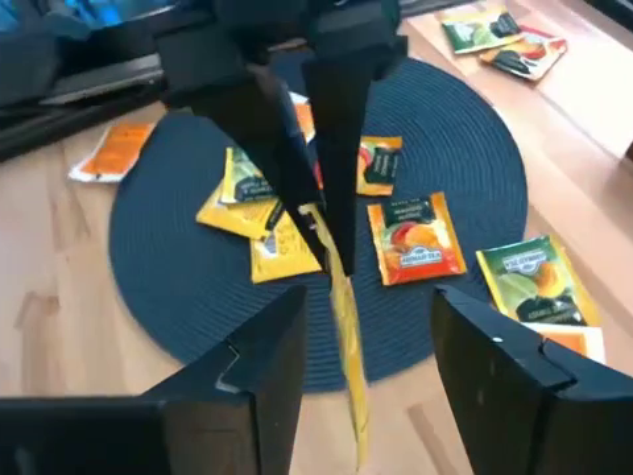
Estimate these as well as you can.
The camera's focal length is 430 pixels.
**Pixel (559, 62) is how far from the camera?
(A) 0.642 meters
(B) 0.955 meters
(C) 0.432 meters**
(C) 0.432 meters

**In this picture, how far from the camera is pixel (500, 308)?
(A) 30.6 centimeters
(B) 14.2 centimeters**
(A) 30.6 centimeters

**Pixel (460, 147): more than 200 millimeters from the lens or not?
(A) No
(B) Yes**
(B) Yes

